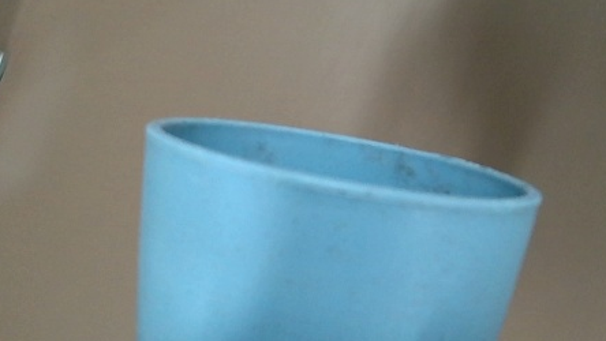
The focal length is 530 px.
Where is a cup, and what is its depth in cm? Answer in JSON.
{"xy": [329, 274], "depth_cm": 8.5}
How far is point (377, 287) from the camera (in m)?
0.09
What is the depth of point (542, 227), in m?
0.49
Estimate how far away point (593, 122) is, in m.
0.49
